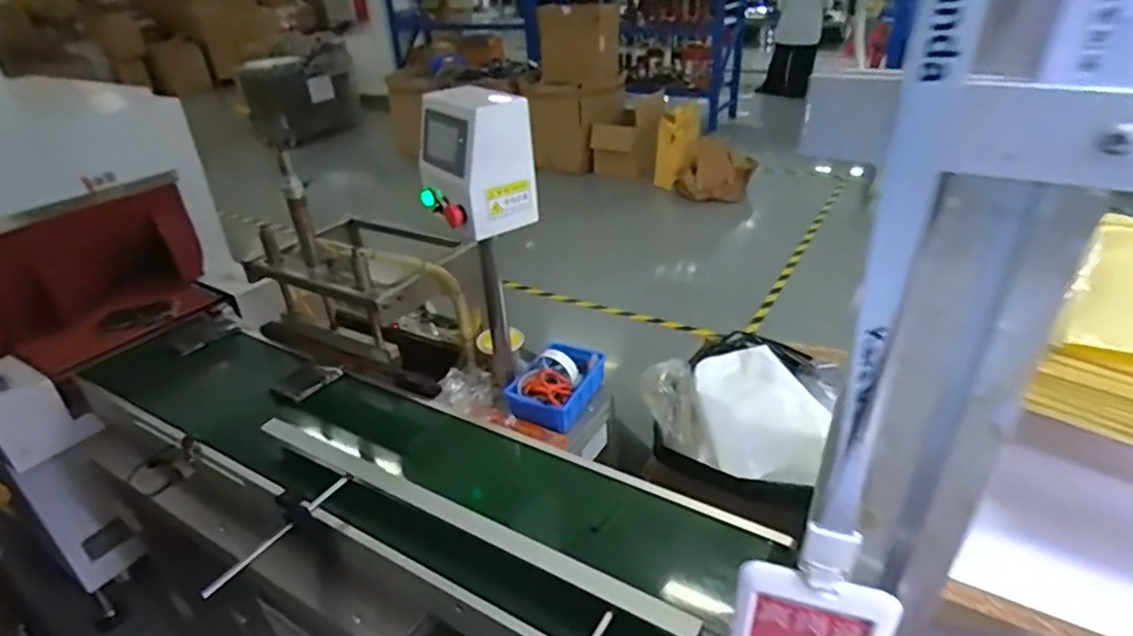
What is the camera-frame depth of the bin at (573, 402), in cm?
124.6
